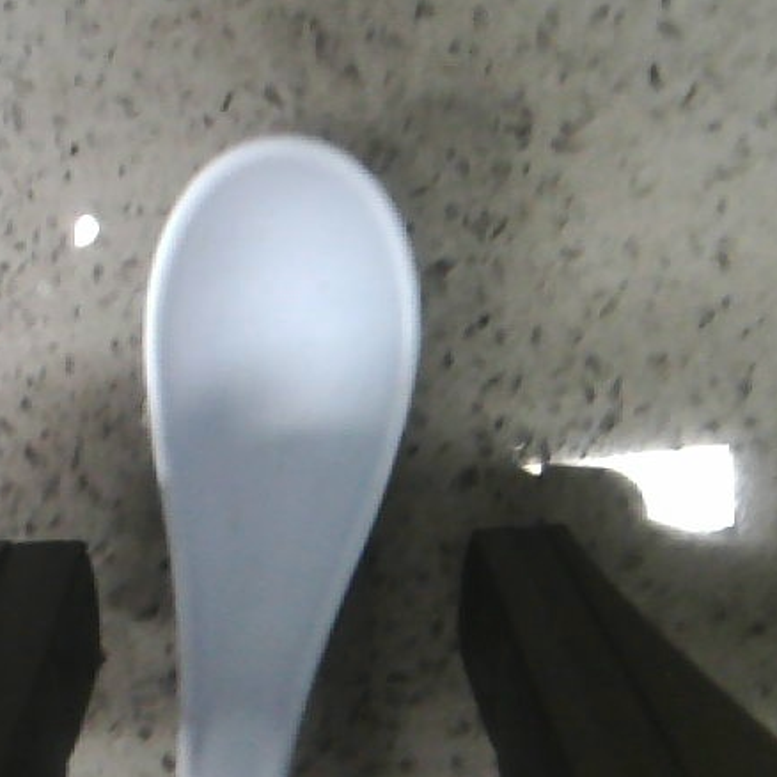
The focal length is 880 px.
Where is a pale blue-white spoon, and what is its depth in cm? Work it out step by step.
Position in the image: (286, 391)
Edge pixels: (158, 485), (387, 485)
Apparent span = 387 - 158 = 229 px
Actual span ≈ 3.1 cm
Depth = focal length × actual span / apparent span = 880 × 3.1 / 229 = 11.9 cm
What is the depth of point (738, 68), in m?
0.118
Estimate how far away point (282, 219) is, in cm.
11.4
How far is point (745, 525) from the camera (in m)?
0.118
